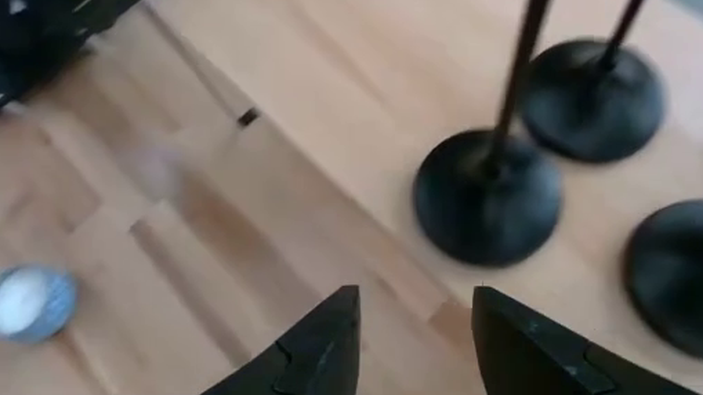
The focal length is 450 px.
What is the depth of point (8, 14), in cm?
43.3
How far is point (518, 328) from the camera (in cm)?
8.0
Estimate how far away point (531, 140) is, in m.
0.217
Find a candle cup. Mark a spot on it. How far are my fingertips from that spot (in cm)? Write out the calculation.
Where the fingertips would meet: at (425, 301), depth ≈ 10.9 cm
Candle cup: at (26, 301), depth ≈ 35.7 cm
Forward = object depth - fingertip depth = 35.7 - 10.9 = 24.8 cm
Right of the fingertips ≈ -29.7 cm
Down from the fingertips ≈ 4.3 cm
Total distance = √(forward² + right² + down²) = √(24.8² + (-29.7)² + 4.3²) = 38.9 cm
